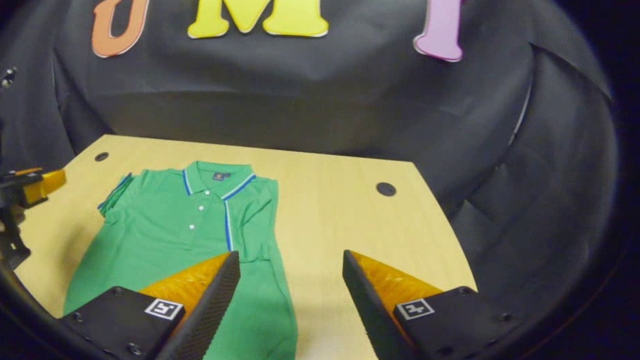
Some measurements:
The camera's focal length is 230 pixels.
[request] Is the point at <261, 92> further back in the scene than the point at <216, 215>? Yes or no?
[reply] Yes.
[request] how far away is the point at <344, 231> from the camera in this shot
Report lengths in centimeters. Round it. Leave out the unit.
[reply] 42
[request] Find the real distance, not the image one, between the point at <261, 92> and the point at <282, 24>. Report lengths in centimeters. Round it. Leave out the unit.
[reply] 20
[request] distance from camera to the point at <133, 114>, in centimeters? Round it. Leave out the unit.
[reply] 49
